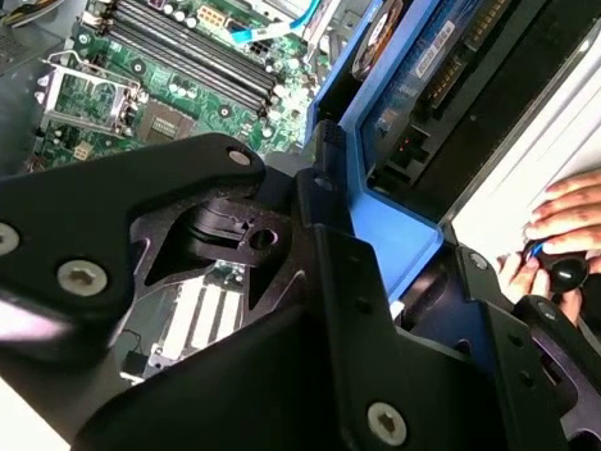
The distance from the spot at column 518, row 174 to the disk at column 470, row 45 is 38cm.
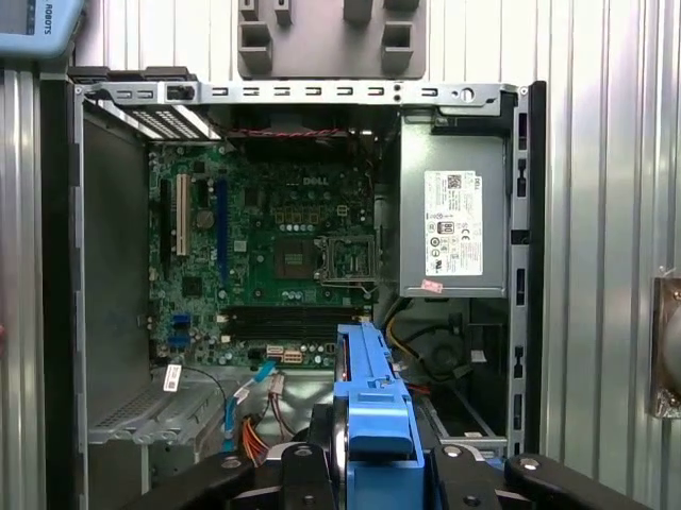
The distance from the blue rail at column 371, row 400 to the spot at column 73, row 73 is 33cm.
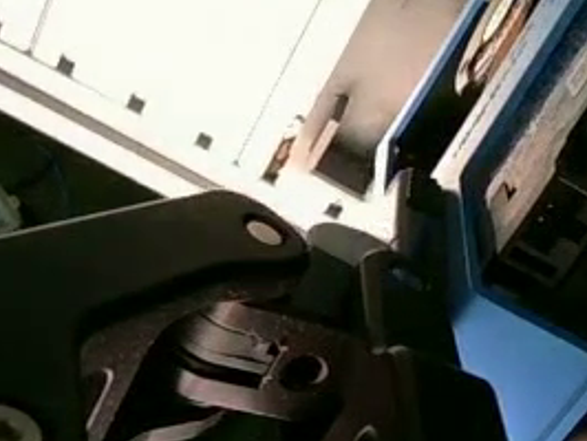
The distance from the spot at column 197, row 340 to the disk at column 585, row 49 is 8cm.
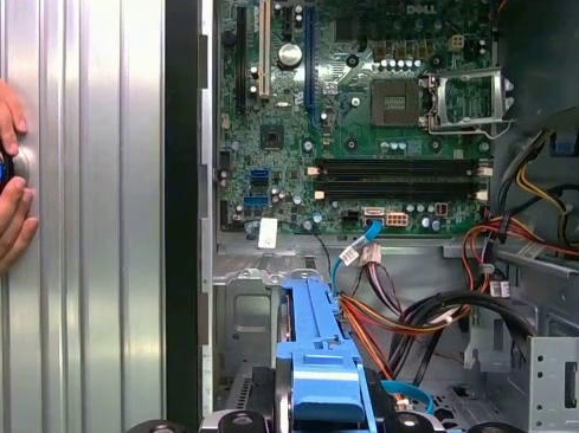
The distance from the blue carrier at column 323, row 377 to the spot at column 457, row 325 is 36cm.
